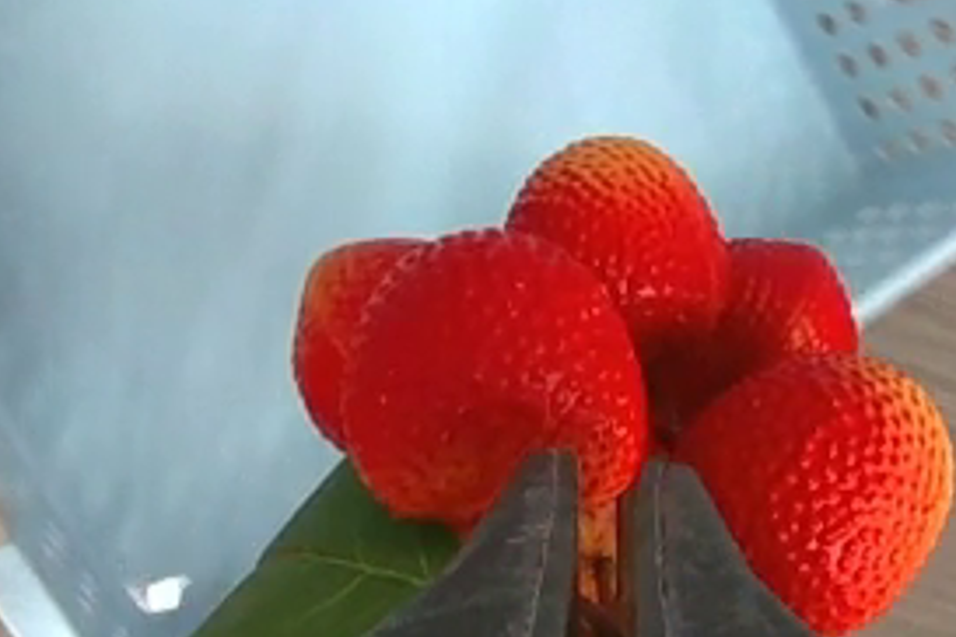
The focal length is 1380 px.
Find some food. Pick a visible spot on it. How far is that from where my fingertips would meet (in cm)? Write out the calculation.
Where the fingertips would meet: pixel (594, 485), depth ≈ 14.9 cm
Food: pixel (828, 453), depth ≈ 16.5 cm
Ahead = object depth - fingertip depth = 16.5 - 14.9 = 1.6 cm
Right of the fingertips ≈ 2.8 cm
Down from the fingertips ≈ -0.2 cm
Total distance = √(ahead² + right² + down²) = √(1.6² + 2.8² + (-0.2)²) = 3.2 cm
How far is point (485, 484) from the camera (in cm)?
15.9
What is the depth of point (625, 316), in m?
0.184
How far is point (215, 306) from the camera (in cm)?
38.2
